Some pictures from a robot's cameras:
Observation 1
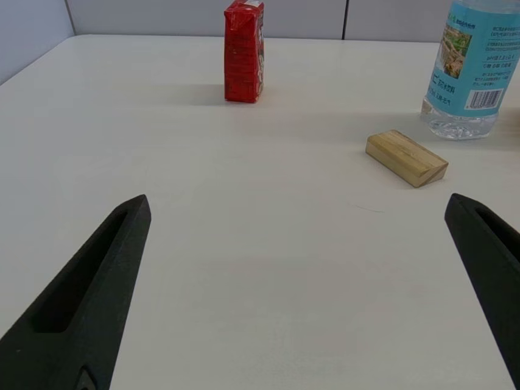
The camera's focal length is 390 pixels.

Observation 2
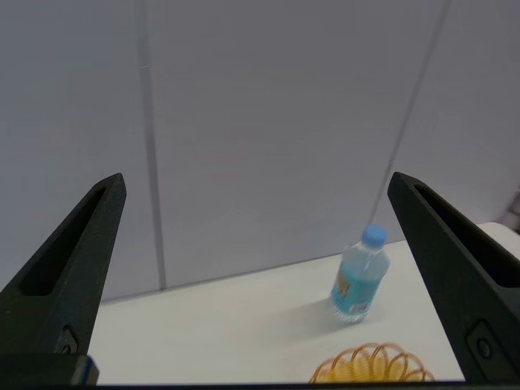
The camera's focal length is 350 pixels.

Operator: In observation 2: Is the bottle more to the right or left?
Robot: Right.
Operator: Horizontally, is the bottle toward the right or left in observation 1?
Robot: Right.
